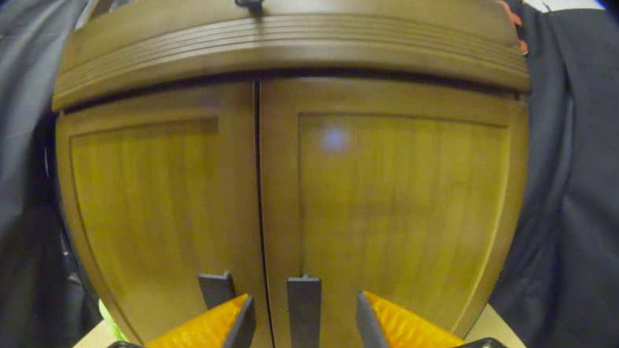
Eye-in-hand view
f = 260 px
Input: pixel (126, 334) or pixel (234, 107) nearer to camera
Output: Pixel (234, 107).
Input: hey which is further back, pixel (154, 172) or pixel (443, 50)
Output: Pixel (154, 172).
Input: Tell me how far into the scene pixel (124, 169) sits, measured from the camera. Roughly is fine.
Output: Approximately 20 cm.
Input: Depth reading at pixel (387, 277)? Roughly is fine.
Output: Approximately 22 cm.
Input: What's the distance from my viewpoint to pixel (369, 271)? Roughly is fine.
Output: Approximately 22 cm.
